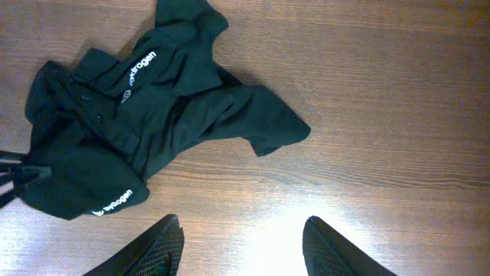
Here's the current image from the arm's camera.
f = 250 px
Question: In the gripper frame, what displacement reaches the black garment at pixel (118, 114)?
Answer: 184 millimetres to the left, 49 millimetres down, 270 millimetres forward

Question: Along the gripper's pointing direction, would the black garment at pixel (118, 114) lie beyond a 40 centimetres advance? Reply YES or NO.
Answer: NO

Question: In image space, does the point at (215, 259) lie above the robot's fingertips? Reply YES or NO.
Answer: NO

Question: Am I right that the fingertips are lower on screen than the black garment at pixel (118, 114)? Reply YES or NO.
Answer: YES

